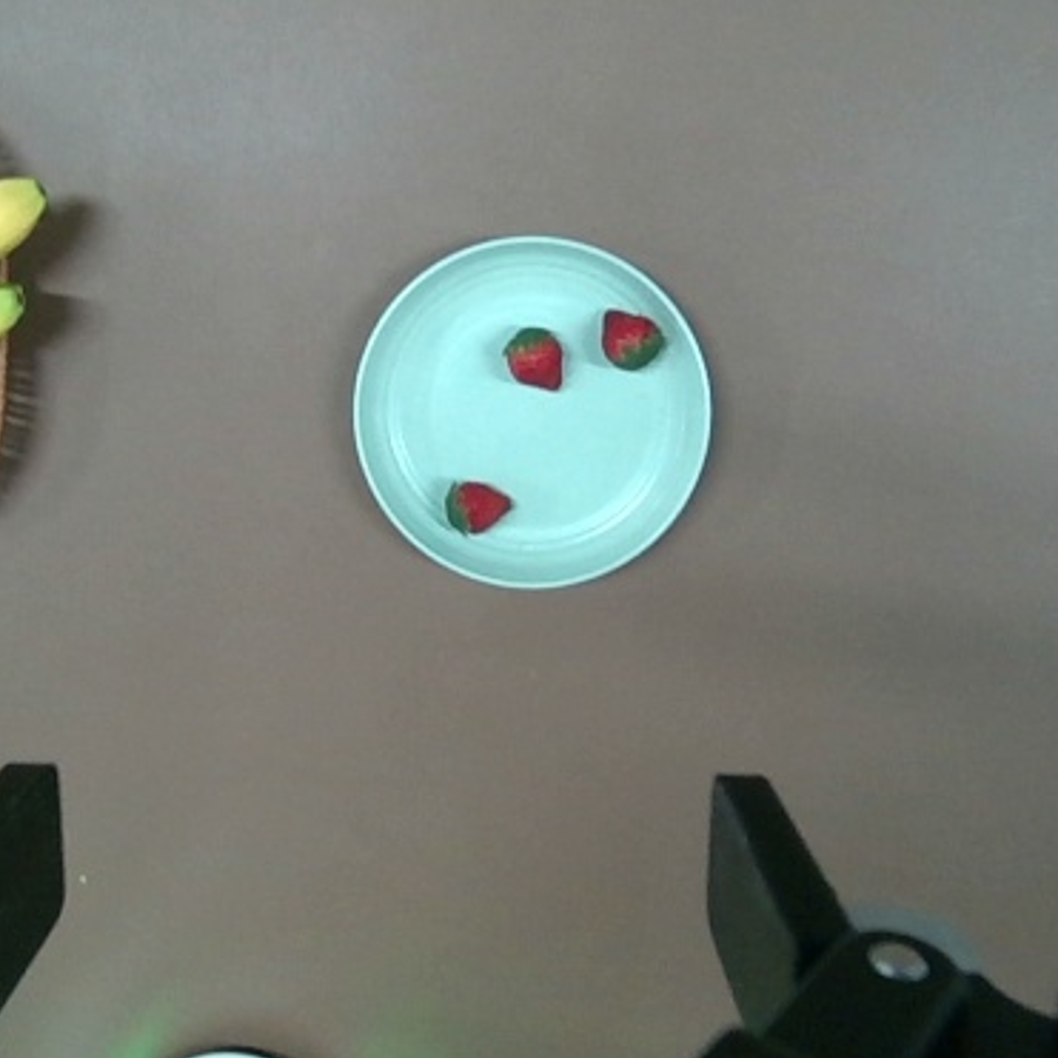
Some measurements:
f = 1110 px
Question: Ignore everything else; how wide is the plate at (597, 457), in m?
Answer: ~0.198 m

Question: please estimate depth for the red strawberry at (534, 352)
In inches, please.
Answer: ~23.9 in

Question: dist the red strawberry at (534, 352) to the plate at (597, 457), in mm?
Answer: ~77 mm

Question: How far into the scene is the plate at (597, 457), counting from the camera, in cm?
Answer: ~63.8 cm

